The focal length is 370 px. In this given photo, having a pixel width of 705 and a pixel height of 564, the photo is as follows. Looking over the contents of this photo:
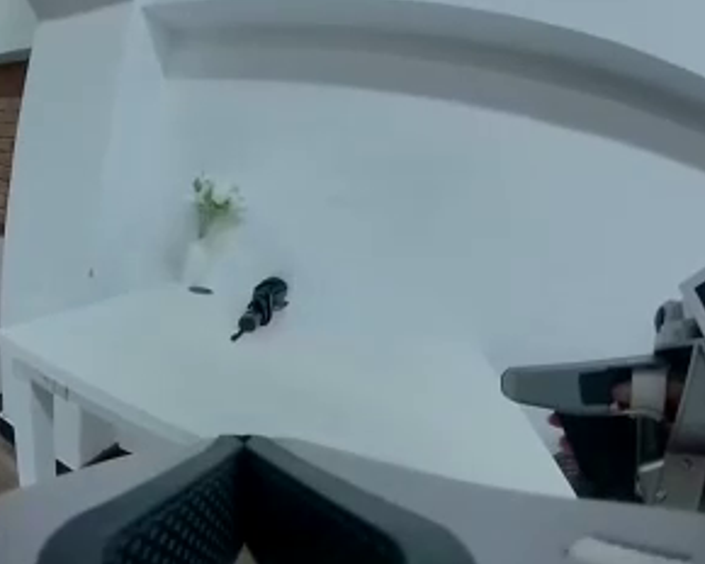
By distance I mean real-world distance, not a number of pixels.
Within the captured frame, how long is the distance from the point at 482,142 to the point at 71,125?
3.428 feet

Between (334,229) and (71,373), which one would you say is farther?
(334,229)

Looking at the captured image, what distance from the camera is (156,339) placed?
1.731ft

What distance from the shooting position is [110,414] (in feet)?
1.177

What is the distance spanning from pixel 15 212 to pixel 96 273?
0.383 meters

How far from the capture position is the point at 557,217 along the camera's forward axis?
2.809 ft

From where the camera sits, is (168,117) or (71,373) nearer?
(71,373)

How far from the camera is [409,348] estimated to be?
82.4 cm

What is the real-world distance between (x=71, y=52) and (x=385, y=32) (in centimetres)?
85.4

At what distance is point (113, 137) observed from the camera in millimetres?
730

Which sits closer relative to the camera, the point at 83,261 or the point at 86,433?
the point at 83,261

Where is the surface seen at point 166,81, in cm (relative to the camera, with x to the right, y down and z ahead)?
(-50.8, -58.8, 86.8)

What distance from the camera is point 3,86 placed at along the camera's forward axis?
934 mm

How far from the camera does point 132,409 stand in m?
0.352

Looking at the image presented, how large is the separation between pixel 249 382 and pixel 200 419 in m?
0.122

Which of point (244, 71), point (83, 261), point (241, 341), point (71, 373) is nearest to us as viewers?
point (71, 373)

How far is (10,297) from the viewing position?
2.689 ft

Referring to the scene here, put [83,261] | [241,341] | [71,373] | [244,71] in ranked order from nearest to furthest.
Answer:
[71,373] < [241,341] < [83,261] < [244,71]

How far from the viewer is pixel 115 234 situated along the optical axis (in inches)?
32.48

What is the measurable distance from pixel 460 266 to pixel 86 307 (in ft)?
2.659

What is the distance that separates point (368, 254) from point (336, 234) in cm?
9.0

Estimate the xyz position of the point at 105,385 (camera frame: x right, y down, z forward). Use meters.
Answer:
(-0.284, 0.131, 0.362)

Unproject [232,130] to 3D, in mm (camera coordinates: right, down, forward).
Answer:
(-302, -405, 879)
